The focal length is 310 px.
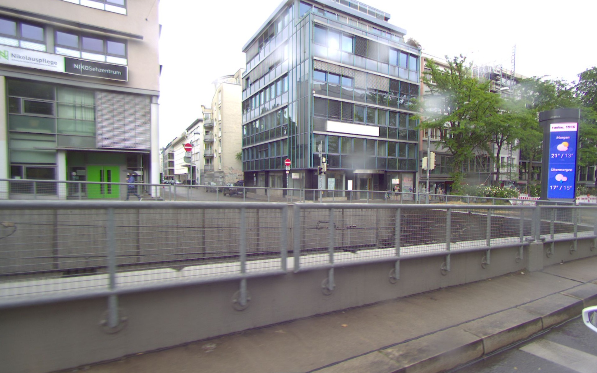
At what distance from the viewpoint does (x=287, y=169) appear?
1025 inches

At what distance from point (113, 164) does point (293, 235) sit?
1537 centimetres

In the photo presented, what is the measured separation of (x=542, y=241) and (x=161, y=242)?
987 centimetres

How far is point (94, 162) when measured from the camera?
20.1 meters

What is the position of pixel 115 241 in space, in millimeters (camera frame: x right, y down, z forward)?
(-5542, 1513, 9154)

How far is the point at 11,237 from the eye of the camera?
796 cm

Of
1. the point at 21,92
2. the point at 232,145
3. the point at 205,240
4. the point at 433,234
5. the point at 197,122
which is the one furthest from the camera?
the point at 197,122

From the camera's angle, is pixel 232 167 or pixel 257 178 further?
pixel 232 167

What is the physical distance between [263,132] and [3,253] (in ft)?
94.8

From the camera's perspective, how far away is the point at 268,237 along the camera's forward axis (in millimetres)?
11568

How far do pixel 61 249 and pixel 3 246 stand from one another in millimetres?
1204

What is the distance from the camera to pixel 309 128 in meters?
27.0

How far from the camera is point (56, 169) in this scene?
713 inches

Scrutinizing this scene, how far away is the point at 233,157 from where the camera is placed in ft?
175

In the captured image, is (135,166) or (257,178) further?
(257,178)

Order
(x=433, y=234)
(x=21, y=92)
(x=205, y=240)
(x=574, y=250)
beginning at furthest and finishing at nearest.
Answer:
(x=21, y=92)
(x=205, y=240)
(x=574, y=250)
(x=433, y=234)

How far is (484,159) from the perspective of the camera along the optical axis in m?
38.4

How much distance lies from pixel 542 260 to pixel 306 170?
68.5 ft

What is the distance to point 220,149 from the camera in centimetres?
5309

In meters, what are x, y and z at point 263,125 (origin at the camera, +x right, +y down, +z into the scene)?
(-4.34, -7.01, 35.41)

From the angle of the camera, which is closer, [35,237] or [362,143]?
[35,237]

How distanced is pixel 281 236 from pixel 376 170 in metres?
22.7

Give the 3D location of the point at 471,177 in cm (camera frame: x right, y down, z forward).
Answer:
(2262, -140, 4049)
